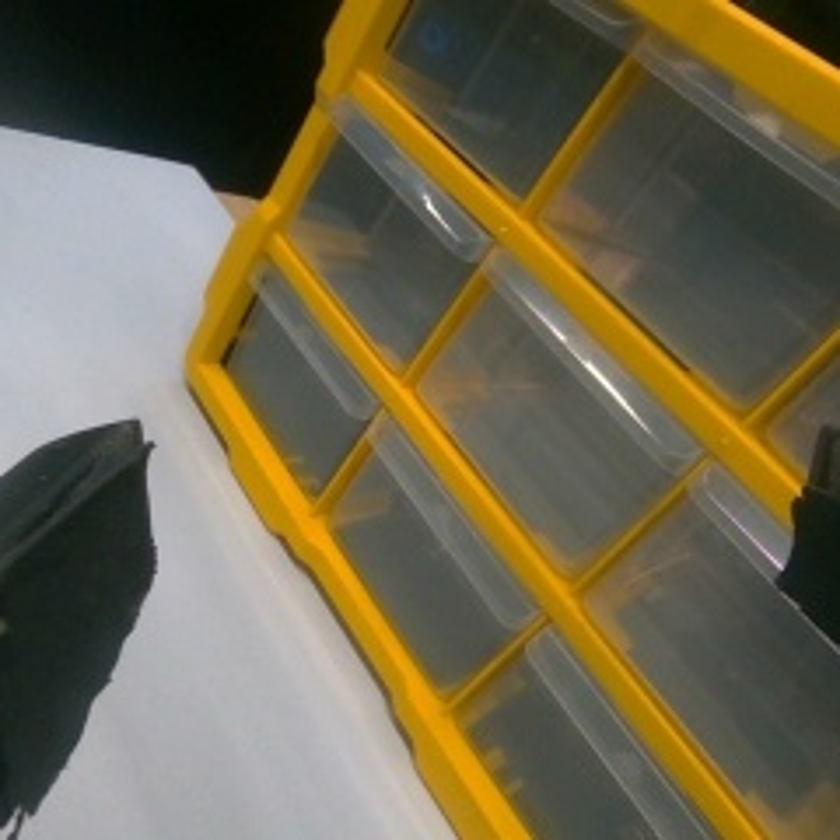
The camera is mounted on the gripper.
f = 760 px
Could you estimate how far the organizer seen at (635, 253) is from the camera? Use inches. The camera is 11.1 inches from the organizer seen at (635, 253).
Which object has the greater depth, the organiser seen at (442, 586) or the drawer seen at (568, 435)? the organiser
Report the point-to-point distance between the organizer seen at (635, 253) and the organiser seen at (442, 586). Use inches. About 6.6 inches apart.
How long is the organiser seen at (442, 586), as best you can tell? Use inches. That's around 4.3 inches.
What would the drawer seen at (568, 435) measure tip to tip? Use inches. I'd say 4.3 inches.
